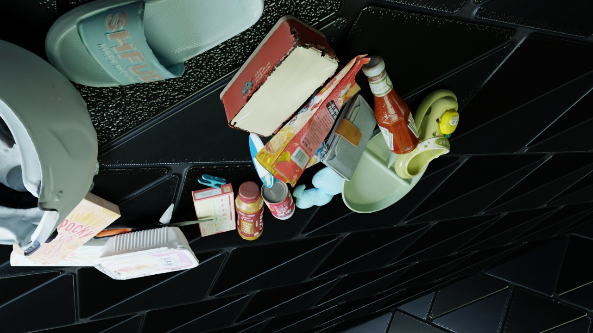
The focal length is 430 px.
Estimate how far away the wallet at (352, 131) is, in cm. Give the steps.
Edges: (366, 101), (332, 169)
Real span ≈ 13.2 cm
Span in the image = √((366 - 332)² + (169 - 101)²) = 76 px
Distance from the camera = focal length · real span / span in the image = 430 · 13.2 / 76 = 74.7 cm
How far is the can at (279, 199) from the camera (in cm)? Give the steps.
Edges: (273, 183), (289, 218)
Real span ≈ 7.9 cm
Span in the image = √((289 - 273)² + (218 - 183)²) = 38 px
Distance from the camera = focal length · real span / span in the image = 430 · 7.9 / 38 = 89.4 cm
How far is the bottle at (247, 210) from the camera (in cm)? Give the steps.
Edges: (249, 181), (249, 240)
Real span ≈ 12.3 cm
Span in the image = 240 - 181 = 59 px
Distance from the camera = focal length · real span / span in the image = 430 · 12.3 / 59 = 89.6 cm
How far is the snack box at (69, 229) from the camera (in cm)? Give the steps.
Edges: (12, 266), (107, 200)
Real span ≈ 20.0 cm
Span in the image = √((107 - 12)² + (266 - 200)²) = 116 px
Distance from the camera = focal length · real span / span in the image = 430 · 20.0 / 116 = 74.1 cm
